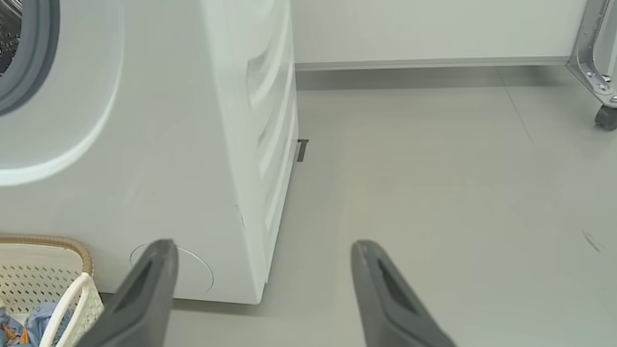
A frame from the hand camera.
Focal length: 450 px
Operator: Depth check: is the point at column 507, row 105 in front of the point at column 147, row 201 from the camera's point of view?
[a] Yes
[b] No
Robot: b
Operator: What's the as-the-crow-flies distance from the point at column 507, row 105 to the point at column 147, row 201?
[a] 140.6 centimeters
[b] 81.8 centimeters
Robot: b
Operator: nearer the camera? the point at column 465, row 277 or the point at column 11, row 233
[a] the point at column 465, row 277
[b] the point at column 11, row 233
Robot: b
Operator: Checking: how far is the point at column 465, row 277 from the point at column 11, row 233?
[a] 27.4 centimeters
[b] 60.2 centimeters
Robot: b
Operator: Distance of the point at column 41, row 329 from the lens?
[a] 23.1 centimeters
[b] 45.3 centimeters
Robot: b
